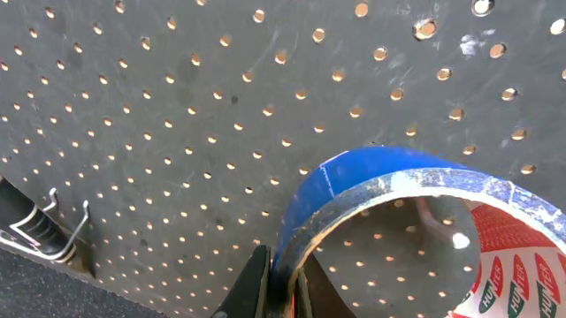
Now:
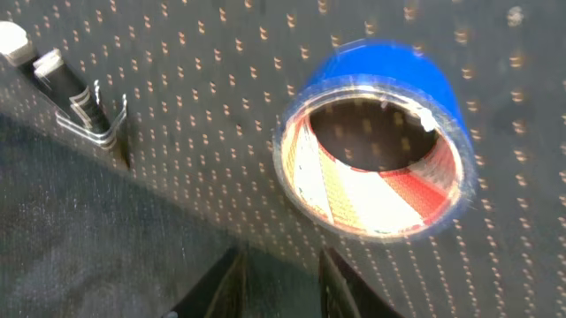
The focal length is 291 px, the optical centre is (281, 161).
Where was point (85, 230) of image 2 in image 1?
out of view
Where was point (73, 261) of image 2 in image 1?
out of view
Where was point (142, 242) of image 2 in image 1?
out of view
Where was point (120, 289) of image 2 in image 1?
out of view
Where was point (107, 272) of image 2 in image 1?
out of view
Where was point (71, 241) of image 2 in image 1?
out of view
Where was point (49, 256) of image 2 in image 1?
out of view
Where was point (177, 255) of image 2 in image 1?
out of view
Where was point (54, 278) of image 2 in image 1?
out of view
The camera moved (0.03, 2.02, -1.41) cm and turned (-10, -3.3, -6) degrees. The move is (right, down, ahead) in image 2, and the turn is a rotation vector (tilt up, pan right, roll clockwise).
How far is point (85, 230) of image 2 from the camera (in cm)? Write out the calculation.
In image 1: out of view, so can't triangulate
Depth by eye ≈ 28.8 cm
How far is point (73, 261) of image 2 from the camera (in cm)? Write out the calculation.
In image 1: out of view, so can't triangulate
Depth by eye ≈ 26.8 cm
